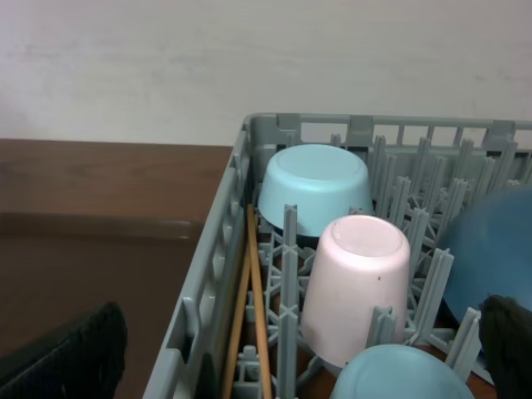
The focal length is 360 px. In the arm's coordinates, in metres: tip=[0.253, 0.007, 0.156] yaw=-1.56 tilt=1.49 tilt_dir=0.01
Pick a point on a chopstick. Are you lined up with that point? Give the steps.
Chopstick: pixel (229, 364)
Spot straight below the gripper: below the image
Offset right in the image ≈ -0.043 m
Offset up in the image ≈ 0.091 m
Image right, in the arm's axes = (cos(yaw), sin(yaw)) = (cos(-1.56), sin(-1.56)) = (0.011, -1.000)
Image up, in the arm's axes = (-sin(yaw), cos(yaw)) = (1.000, 0.011)
Move = offset right × image right + offset up × image up = -0.043 × (0.011, -1.000) + 0.091 × (1.000, 0.011) = (0.091, 0.044) m
New position = tip + move = (0.253, 0.007) + (0.091, 0.044) = (0.344, 0.051) m
Length of the move = √(0.091² + 0.044²) = 0.101 m
Lined up (within 0.02 m)? 0.101 ≥ 0.02, so no
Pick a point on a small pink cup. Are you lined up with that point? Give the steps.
Small pink cup: pixel (358, 282)
Spot straight below the gripper: below the image
Offset right in the image ≈ 0.037 m
Offset up in the image ≈ 0.094 m
Image right, in the arm's axes = (cos(yaw), sin(yaw)) = (cos(-1.56), sin(-1.56)) = (0.011, -1.000)
Image up, in the arm's axes = (-sin(yaw), cos(yaw)) = (1.000, 0.011)
Move = offset right × image right + offset up × image up = 0.037 × (0.011, -1.000) + 0.094 × (1.000, 0.011) = (0.094, -0.036) m
New position = tip + move = (0.253, 0.007) + (0.094, -0.036) = (0.347, -0.029) m
Length of the move = √(0.094² + (-0.036)²) = 0.101 m
Lined up (within 0.02 m)? 0.101 ≥ 0.02, so no
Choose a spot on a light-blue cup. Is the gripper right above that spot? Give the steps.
Light-blue cup: pixel (316, 181)
Spot straight below the gripper: below the image
Offset right in the image ≈ 0.018 m
Offset up in the image ≈ 0.219 m
Image right, in the arm's axes = (cos(yaw), sin(yaw)) = (cos(-1.56), sin(-1.56)) = (0.011, -1.000)
Image up, in the arm's axes = (-sin(yaw), cos(yaw)) = (1.000, 0.011)
Move = offset right × image right + offset up × image up = 0.018 × (0.011, -1.000) + 0.219 × (1.000, 0.011) = (0.219, -0.016) m
New position = tip + move = (0.253, 0.007) + (0.219, -0.016) = (0.472, -0.009) m
Length of the move = √(0.219² + (-0.016)²) = 0.220 m
Lined up (within 0.02 m)? 0.220 ≥ 0.02, so no
